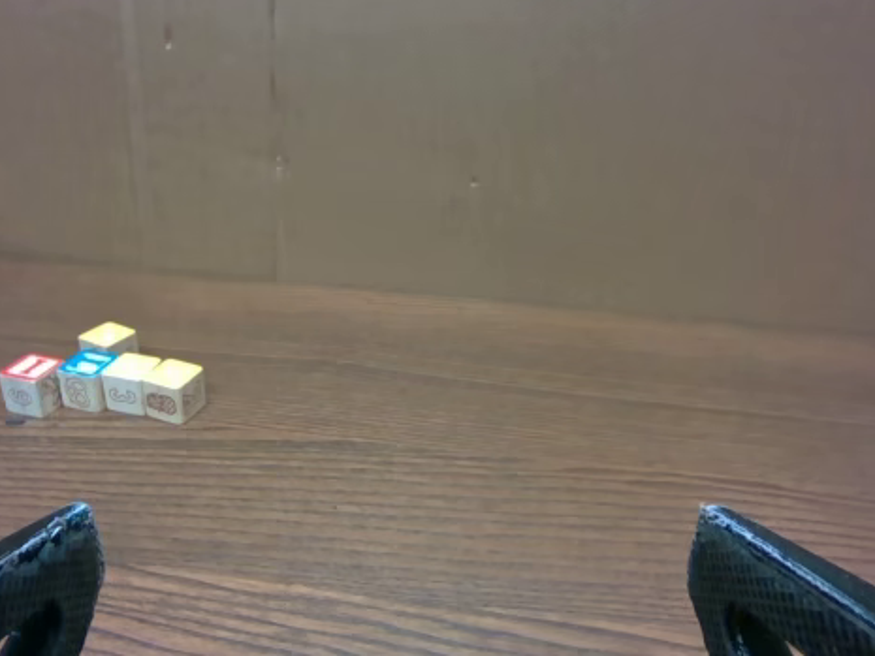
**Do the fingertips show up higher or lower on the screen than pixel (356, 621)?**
higher

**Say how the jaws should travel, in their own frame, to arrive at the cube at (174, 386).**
left by 0.146 metres, then down by 0.140 metres, then forward by 0.275 metres

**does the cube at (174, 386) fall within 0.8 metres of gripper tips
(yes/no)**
yes

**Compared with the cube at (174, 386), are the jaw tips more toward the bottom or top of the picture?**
bottom

